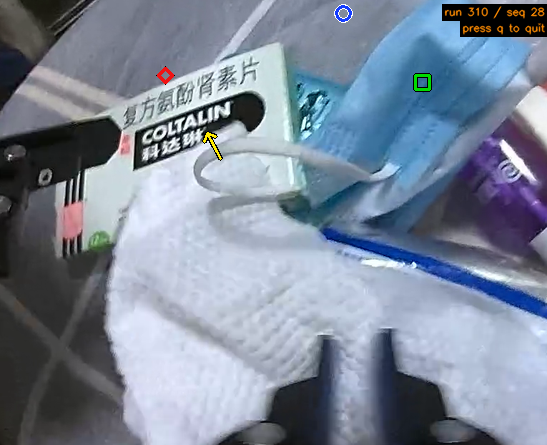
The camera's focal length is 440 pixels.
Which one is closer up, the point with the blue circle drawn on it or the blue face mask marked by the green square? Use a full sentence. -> For the point with the blue circle drawn on it versus the blue face mask marked by the green square, closer to the camera is the blue face mask marked by the green square.
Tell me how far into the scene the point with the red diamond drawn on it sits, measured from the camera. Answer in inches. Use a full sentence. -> The point with the red diamond drawn on it sits 9.2 in from the camera.
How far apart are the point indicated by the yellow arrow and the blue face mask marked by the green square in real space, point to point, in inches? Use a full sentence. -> The direct distance between the point indicated by the yellow arrow and the blue face mask marked by the green square works out to 3.6 in.
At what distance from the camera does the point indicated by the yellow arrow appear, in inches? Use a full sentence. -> From the viewpoint of this photo, the point indicated by the yellow arrow is 7.0 in away.
